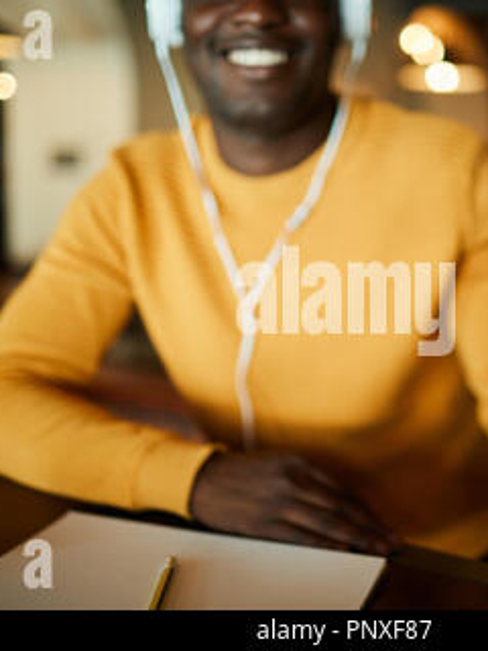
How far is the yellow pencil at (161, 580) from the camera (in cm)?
49.0
